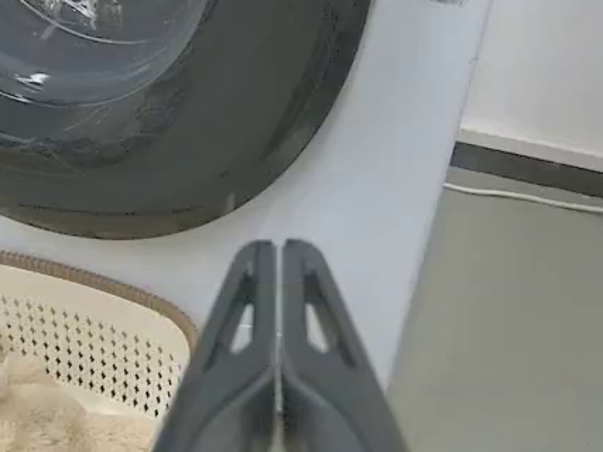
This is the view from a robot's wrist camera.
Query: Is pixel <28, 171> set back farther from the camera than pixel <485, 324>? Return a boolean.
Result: False
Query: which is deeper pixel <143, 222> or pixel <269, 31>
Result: pixel <143, 222>
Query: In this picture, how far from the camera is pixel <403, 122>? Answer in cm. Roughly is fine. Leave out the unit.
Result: 44
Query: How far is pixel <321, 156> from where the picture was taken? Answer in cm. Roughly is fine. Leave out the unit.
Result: 47
